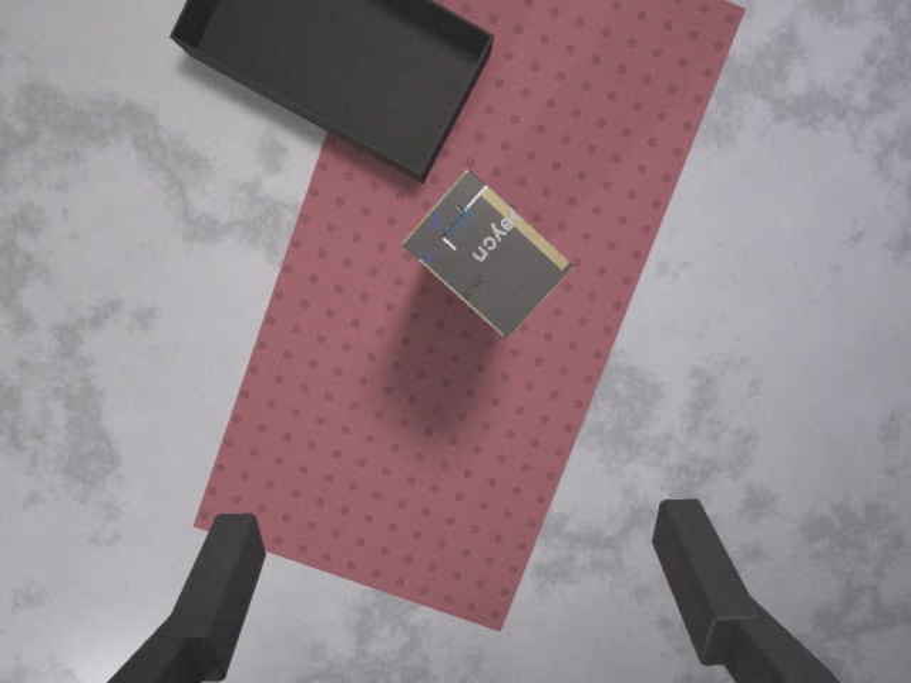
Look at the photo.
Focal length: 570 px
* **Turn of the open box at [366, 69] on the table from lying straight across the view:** 28°
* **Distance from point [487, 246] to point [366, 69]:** 25 centimetres
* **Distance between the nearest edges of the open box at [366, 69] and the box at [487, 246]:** 4 centimetres
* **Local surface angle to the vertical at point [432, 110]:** 90°
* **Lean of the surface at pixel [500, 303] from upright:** 90°
